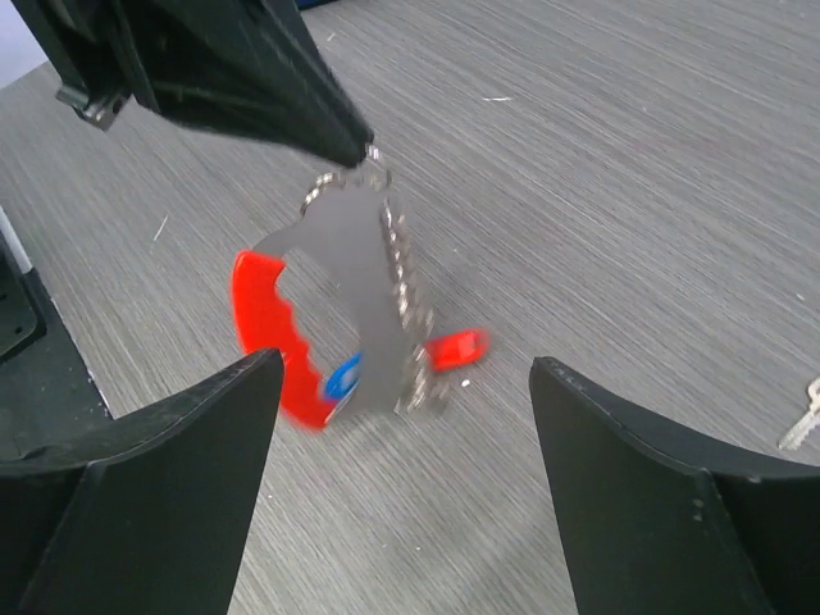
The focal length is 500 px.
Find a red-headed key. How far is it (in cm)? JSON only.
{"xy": [455, 350], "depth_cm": 30.5}
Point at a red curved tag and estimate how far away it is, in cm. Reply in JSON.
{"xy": [258, 322], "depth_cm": 22.5}
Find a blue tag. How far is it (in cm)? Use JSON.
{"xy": [342, 379], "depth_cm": 27.0}
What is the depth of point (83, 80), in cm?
16.7
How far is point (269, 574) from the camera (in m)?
0.278
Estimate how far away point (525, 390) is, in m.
0.299
